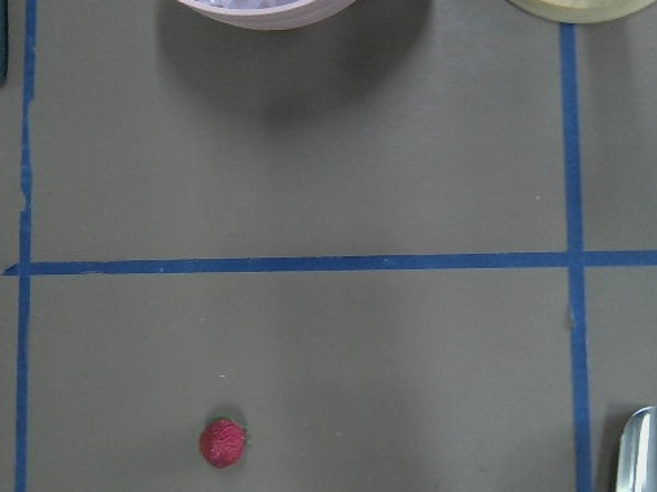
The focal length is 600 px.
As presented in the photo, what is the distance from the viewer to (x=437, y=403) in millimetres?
401

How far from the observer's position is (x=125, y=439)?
43.4 centimetres

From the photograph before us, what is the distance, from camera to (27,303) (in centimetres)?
45.4

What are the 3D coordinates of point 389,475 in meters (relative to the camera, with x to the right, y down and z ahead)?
(0.041, 0.155, 0.403)

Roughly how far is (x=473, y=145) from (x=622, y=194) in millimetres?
100

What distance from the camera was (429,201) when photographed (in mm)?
411

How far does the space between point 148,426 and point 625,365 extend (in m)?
0.328

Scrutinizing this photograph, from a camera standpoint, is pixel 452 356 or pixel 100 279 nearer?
pixel 452 356

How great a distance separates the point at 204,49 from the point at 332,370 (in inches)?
9.95

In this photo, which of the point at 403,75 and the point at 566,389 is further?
the point at 403,75

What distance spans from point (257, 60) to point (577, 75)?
22.1 centimetres

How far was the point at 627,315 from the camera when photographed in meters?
0.387

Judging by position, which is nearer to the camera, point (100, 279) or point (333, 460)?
point (333, 460)

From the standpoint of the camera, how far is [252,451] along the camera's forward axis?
1.375ft

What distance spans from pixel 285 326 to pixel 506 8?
26.6 cm

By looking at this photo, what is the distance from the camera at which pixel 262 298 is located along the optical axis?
0.425 meters

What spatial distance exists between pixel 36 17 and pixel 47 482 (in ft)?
1.175

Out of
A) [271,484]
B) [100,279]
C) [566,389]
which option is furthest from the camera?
[100,279]

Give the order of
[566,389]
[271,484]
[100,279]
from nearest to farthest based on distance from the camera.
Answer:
[566,389]
[271,484]
[100,279]

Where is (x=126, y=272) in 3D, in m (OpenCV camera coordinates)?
(-0.150, 0.020, 0.443)

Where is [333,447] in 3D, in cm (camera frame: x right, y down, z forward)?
(0.4, 13.8, 41.0)

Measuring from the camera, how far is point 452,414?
1.311ft

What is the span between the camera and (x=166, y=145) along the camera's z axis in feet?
1.456
